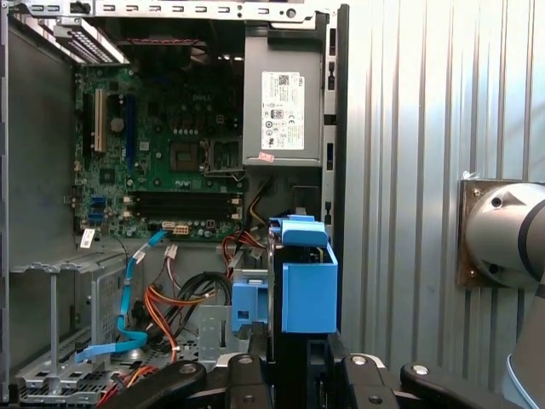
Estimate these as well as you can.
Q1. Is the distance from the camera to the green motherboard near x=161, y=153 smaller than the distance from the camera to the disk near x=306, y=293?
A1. No.

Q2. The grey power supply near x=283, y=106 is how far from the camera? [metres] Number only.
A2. 0.335

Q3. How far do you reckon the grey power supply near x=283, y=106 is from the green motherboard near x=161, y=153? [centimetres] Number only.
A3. 21.9

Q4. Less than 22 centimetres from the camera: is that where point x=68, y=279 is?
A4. No.

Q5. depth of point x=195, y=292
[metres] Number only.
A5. 0.448

